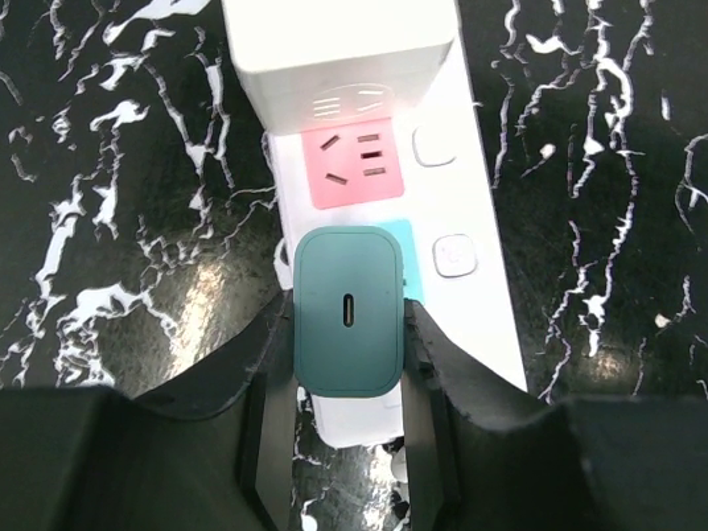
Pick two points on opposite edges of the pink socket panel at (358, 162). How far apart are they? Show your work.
Actual size ≈ 3.3 cm
Endpoints: (307, 171), (397, 156)
Size in pixels = sqrt((397 - 307)^2 + (171 - 156)^2) = 91 px
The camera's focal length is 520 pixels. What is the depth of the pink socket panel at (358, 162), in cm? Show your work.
Depth = focal length * actual size / size in pixels = 520 * 3.3 / 91 = 18.9 cm
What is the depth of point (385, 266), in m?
0.129
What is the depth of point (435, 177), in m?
0.190
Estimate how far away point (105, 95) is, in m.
0.212
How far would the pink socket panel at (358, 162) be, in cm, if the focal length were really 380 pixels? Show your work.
Depth = focal length * actual size / size in pixels = 380 * 3.3 / 91 = 13.8 cm
